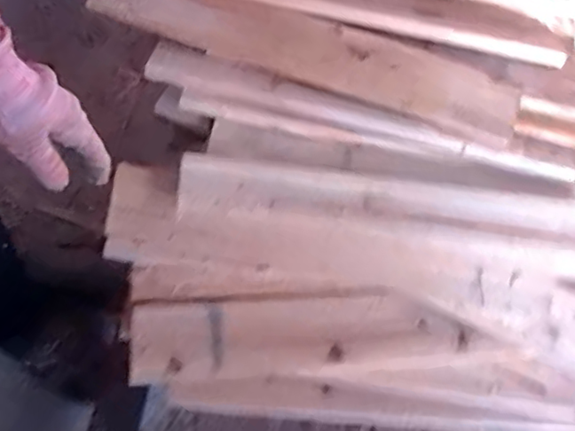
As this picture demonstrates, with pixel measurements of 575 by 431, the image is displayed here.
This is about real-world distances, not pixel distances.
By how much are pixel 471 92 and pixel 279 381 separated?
39.4 centimetres

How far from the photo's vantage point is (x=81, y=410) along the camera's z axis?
88.0 centimetres

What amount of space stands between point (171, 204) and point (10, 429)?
1.438ft

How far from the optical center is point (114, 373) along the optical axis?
85.8 centimetres

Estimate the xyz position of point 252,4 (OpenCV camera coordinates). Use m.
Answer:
(-0.040, -0.241, 0.666)

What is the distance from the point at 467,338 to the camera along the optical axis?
2.346 feet

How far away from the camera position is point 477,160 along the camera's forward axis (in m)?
0.68

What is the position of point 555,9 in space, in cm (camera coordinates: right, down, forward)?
(34.1, -26.4, 75.9)

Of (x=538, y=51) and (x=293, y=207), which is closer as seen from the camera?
(x=293, y=207)

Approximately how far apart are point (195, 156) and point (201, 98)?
0.243 ft

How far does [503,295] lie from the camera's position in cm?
67.2

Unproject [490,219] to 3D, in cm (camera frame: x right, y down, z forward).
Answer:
(21.7, 0.3, 65.5)

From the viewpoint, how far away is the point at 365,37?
673mm

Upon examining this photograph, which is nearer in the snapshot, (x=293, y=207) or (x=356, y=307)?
(x=293, y=207)

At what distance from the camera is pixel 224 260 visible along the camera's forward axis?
706 millimetres

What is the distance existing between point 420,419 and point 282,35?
1.535 ft

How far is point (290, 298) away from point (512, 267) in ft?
0.81

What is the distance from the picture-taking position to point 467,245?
2.160 ft

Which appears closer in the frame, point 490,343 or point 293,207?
point 293,207

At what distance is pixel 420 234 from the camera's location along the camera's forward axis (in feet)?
2.13

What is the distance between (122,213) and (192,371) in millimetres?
194
